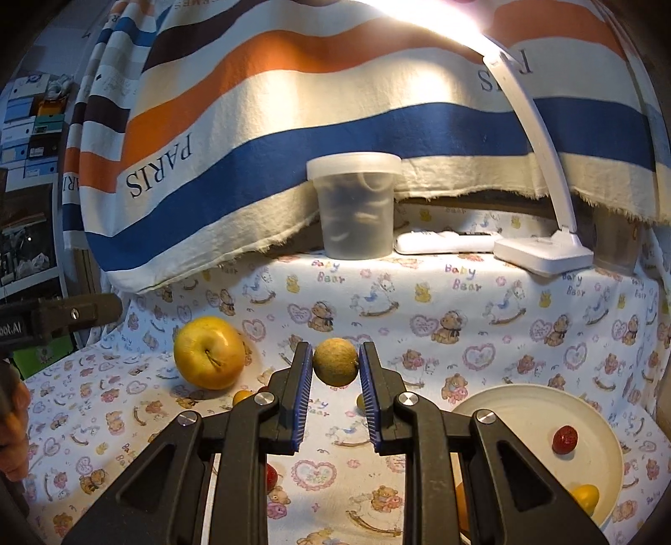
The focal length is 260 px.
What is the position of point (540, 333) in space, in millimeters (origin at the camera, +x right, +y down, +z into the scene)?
(215, 53, 204)

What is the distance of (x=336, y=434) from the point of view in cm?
21.3

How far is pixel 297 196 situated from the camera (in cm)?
27.1

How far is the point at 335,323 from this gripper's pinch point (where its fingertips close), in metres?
0.144

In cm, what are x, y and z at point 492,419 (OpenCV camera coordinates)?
(5.0, 4.3, 6.2)

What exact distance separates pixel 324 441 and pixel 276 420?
167 millimetres

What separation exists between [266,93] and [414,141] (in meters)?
0.172

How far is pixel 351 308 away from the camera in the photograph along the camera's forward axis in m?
0.259

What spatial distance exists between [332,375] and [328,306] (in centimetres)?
15.0

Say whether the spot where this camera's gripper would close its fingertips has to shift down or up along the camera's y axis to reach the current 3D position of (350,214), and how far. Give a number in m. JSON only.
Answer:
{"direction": "up", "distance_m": 0.105}

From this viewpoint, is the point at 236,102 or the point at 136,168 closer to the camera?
the point at 236,102

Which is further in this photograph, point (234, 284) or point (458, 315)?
point (234, 284)

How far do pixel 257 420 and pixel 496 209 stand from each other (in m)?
0.357

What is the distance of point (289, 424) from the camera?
7.1 cm

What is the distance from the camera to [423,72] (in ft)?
0.682

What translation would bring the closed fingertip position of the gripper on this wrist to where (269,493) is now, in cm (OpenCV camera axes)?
(-5.2, 12.8, 1.7)

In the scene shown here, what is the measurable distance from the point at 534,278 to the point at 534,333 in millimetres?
60

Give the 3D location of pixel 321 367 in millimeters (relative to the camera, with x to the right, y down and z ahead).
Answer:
(-7, 40, 119)

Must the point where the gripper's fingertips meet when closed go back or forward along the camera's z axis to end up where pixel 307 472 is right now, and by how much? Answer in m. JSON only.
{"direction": "forward", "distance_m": 0.040}

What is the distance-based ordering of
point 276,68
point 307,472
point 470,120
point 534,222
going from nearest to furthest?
point 307,472 → point 276,68 → point 470,120 → point 534,222

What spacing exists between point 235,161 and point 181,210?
0.314ft

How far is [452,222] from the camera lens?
31.6 centimetres

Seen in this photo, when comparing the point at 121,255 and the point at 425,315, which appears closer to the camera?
the point at 425,315

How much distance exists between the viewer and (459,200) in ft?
1.016

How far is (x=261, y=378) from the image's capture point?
0.982 feet

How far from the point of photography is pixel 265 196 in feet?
0.806

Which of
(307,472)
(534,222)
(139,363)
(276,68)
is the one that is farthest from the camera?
(139,363)
